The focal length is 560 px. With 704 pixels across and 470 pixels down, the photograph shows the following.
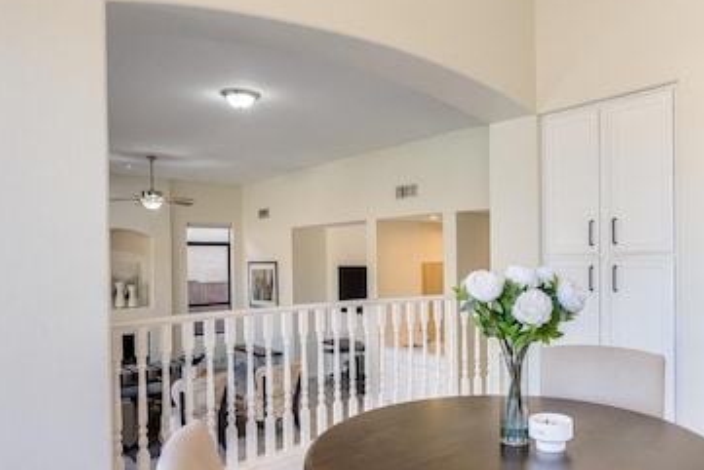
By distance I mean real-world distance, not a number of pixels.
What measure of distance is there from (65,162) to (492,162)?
2844 mm

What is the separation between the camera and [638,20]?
10.5 feet

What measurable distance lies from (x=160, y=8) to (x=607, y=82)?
2.52m

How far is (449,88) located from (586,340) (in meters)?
1.86

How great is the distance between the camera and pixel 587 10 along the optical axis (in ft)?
11.4

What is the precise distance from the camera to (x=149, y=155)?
7446 millimetres

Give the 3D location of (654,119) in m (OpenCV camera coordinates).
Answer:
(1.80, -0.68, 3.13)

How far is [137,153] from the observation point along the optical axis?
735 centimetres

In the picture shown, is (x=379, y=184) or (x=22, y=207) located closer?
(x=22, y=207)

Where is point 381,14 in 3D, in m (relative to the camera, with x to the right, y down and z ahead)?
(0.18, -1.16, 3.02)

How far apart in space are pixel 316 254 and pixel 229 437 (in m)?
6.19

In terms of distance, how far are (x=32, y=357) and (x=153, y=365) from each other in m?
4.77

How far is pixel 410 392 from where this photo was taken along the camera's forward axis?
145 inches

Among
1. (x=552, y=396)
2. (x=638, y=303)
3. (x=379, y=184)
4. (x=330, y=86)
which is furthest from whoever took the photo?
(x=379, y=184)

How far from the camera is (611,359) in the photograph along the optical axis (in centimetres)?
191

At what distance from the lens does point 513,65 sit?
11.9ft

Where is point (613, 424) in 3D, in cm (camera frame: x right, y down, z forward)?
(77, 56, 151)

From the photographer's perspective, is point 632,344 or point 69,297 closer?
point 69,297

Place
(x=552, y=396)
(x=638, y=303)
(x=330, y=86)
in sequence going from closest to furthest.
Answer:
(x=552, y=396), (x=638, y=303), (x=330, y=86)

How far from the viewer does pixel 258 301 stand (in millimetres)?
9560

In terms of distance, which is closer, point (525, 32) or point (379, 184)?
point (525, 32)

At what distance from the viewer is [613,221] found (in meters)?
3.33

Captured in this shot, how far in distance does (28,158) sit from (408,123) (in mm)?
4209
